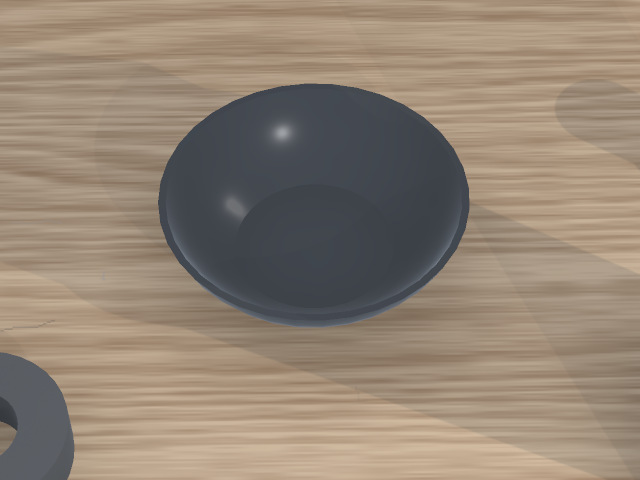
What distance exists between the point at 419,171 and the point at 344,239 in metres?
0.041

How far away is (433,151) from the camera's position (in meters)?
0.674

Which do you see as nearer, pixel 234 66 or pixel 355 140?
pixel 355 140

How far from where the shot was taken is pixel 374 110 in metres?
0.688

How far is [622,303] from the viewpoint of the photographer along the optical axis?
26.08 inches

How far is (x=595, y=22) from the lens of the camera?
76.3cm

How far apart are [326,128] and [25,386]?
6.70 inches

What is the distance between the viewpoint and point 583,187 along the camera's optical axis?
0.701 meters

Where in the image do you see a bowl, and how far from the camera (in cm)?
(313,204), 69.0 cm

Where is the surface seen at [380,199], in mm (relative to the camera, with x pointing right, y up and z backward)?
(25, 17, -689)

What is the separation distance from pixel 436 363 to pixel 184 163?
5.09 inches

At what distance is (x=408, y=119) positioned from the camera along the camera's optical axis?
2.234 feet

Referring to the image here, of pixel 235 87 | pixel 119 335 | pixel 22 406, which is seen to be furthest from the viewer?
pixel 235 87

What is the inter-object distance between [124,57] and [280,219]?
122mm

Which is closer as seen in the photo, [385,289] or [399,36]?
[385,289]

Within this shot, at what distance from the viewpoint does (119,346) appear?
0.651 m

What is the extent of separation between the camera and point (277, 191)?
69.5cm

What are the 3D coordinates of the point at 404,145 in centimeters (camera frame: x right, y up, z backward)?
(3.5, 3.9, -68.5)
